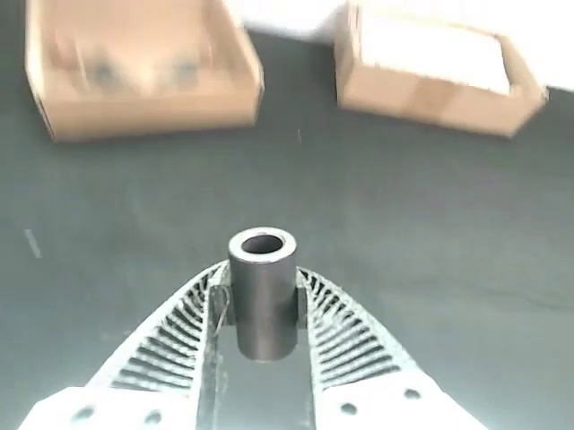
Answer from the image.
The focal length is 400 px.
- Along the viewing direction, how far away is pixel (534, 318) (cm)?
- 29.5cm.
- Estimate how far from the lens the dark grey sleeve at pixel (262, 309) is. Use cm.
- 11.4cm.
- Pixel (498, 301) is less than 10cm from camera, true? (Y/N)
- N.
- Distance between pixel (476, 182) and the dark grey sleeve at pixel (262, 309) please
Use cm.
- 30.9cm.
